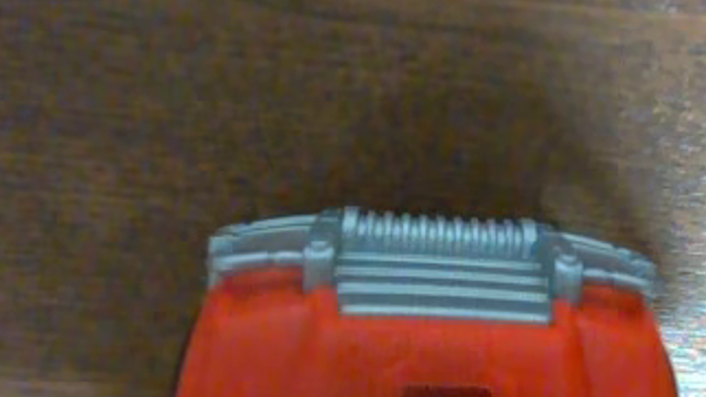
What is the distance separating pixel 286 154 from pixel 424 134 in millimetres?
21

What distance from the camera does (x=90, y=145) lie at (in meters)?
0.114

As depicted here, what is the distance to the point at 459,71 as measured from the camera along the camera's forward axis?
109 millimetres

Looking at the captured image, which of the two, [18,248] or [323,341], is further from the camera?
[18,248]

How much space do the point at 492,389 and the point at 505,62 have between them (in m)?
0.054

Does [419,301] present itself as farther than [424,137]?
No

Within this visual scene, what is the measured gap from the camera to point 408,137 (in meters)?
0.111

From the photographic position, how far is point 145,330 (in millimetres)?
118

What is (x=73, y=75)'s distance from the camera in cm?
11.3

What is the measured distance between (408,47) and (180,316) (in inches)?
2.17

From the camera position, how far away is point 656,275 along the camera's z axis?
4.38 inches

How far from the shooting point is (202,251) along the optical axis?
0.379ft

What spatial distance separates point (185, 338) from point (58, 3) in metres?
0.053

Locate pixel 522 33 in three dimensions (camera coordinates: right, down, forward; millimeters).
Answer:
(26, -25, 108)

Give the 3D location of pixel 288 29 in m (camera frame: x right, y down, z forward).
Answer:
(-0.009, -0.025, 0.110)

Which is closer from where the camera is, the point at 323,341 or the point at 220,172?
the point at 323,341

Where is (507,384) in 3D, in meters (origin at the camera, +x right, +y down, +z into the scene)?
(0.017, 0.020, 0.074)

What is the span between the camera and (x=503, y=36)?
0.353 ft

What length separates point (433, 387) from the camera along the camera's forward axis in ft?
0.246

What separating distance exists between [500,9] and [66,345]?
85 mm
